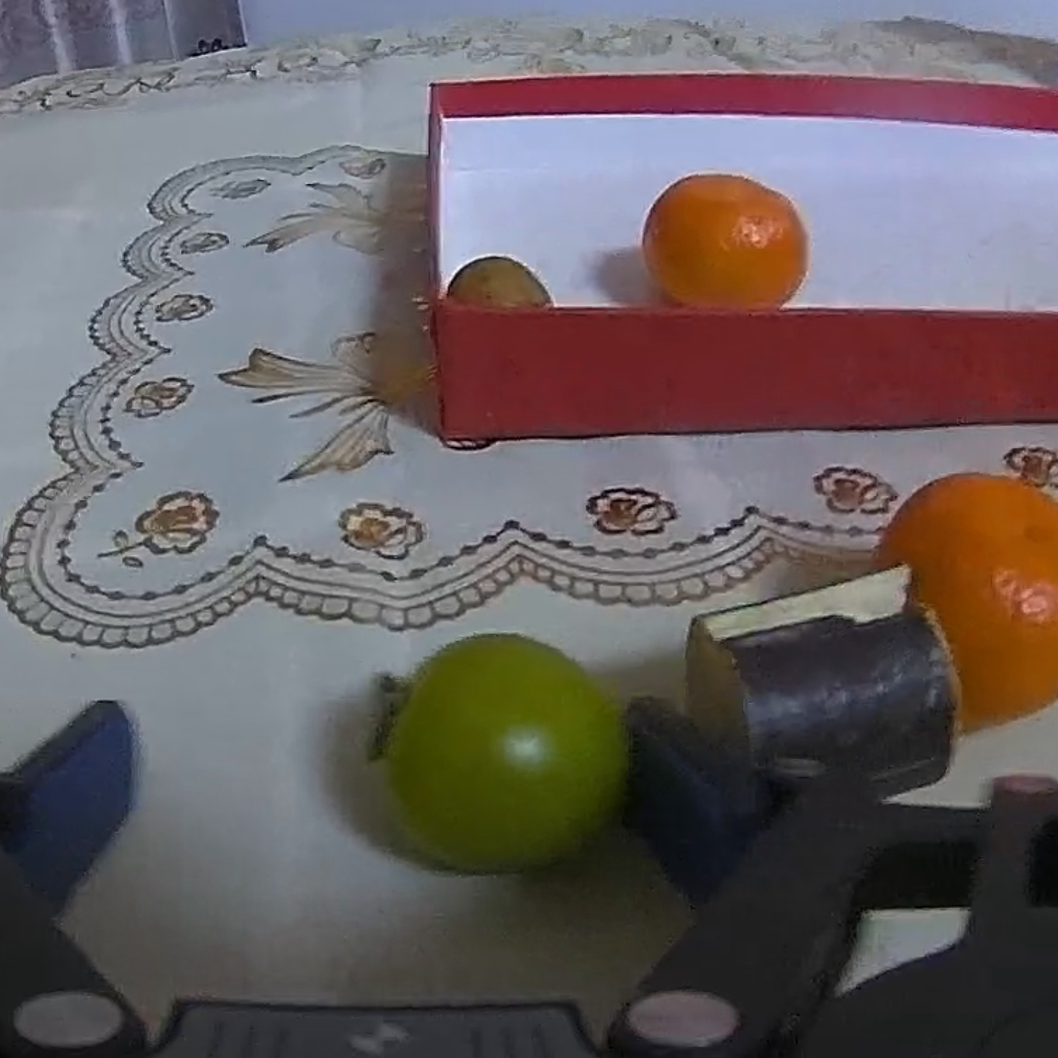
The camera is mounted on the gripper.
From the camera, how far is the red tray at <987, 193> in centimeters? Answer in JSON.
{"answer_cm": 33.2}
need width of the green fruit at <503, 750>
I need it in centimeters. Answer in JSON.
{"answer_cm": 3.2}
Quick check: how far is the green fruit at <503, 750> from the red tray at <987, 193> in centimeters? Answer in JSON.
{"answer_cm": 32.2}
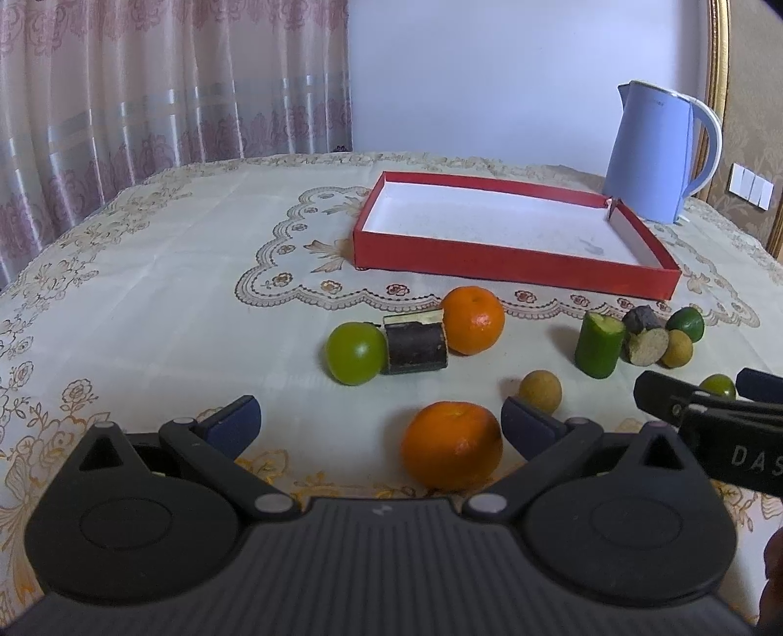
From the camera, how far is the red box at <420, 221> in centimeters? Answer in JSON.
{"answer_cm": 38.2}
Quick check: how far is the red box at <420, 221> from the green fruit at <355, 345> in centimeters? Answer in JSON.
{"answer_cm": 22.9}
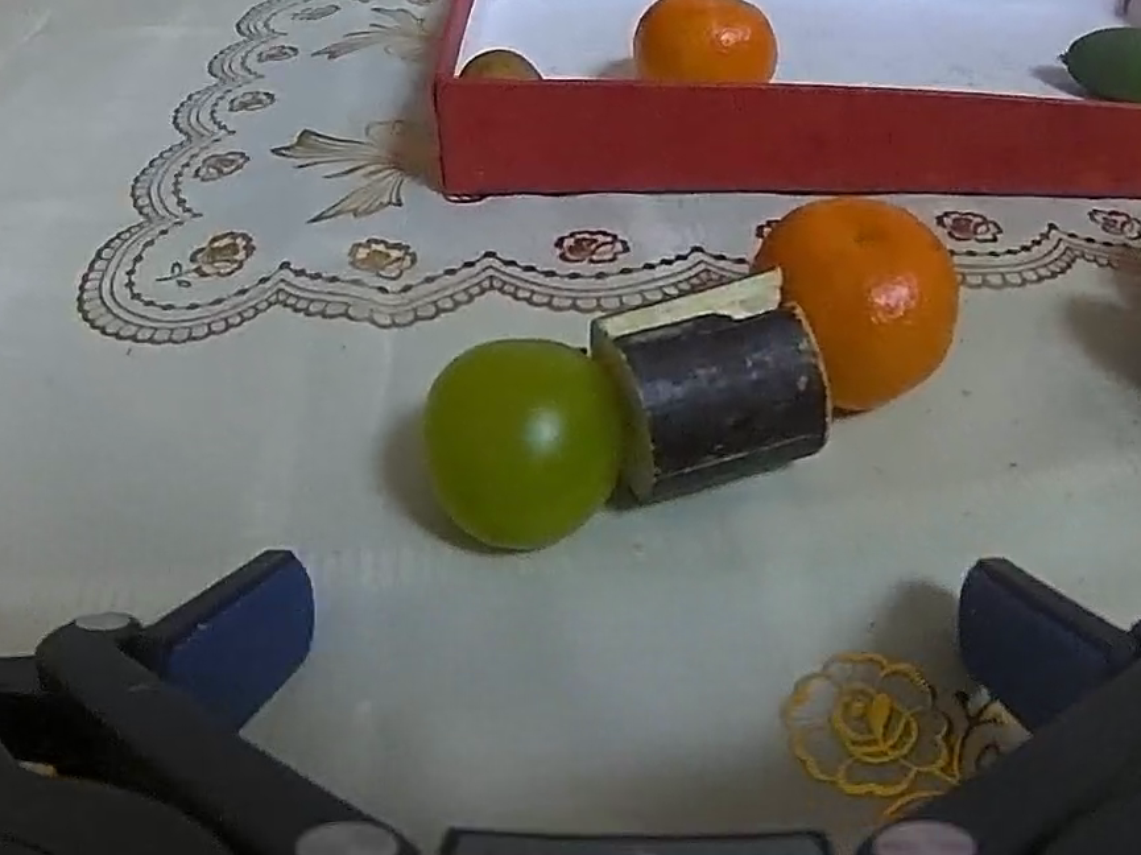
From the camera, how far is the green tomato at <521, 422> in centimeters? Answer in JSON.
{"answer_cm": 14.8}
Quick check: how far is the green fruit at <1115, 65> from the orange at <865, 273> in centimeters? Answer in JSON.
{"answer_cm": 21.1}
